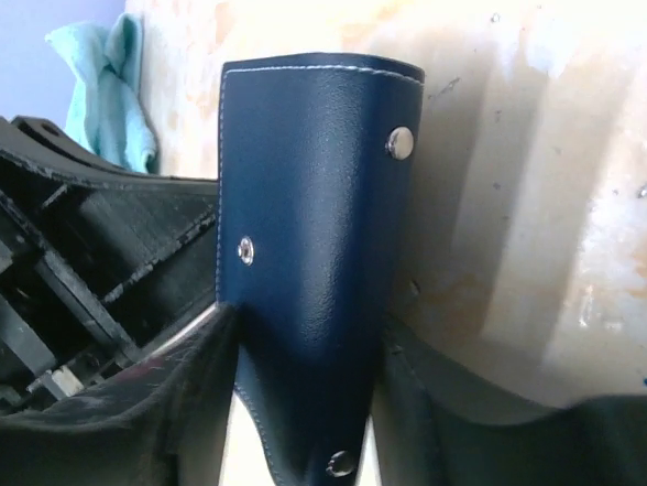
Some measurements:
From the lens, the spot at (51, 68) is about 53.7 centimetres away.
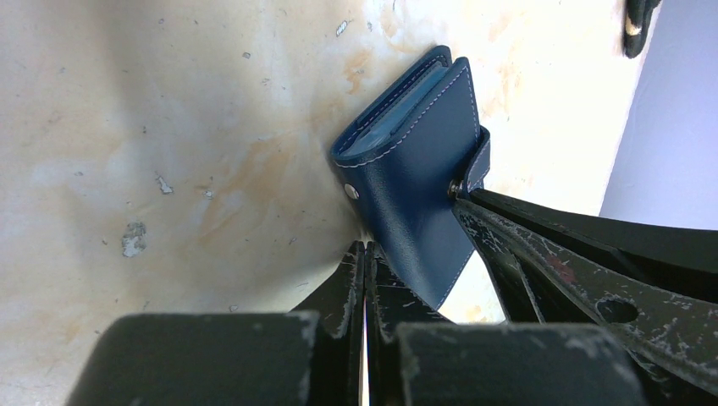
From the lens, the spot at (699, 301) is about 8.5 centimetres away.
